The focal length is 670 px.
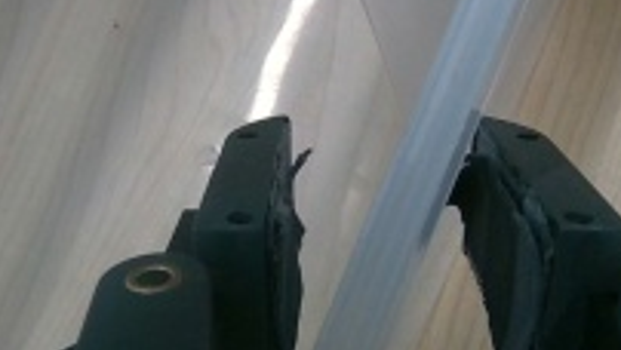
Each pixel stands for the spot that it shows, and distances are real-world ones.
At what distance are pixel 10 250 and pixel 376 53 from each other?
0.12 m

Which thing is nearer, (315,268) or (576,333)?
(576,333)

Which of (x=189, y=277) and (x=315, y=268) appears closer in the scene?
(x=189, y=277)

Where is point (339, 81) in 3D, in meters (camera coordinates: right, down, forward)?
(0.008, -0.025, 0.179)

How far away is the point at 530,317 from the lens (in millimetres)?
79

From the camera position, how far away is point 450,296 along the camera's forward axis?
0.16m

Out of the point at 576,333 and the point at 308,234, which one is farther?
the point at 308,234

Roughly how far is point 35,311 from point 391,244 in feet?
0.44

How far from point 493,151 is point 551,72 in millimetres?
82

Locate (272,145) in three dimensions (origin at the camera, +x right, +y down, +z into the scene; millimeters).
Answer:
(-6, -4, 99)

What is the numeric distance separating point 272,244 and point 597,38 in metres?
0.12

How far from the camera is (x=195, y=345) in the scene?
0.07 meters

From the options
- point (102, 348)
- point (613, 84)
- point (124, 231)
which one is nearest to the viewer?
point (102, 348)

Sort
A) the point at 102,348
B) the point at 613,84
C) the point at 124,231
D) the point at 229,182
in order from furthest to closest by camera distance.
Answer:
the point at 124,231, the point at 613,84, the point at 229,182, the point at 102,348

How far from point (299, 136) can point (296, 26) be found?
3.2 cm

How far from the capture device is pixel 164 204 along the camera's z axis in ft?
0.60

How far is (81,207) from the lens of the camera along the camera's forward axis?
7.40 inches

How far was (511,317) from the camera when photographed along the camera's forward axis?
0.270 ft

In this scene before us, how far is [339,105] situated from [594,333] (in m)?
0.11

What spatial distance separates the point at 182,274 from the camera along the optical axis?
0.247 ft

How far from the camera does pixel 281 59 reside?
0.18m

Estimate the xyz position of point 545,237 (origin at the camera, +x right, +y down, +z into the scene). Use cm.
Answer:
(2.7, 0.7, 7.6)

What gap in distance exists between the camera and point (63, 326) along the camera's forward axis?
0.18 metres
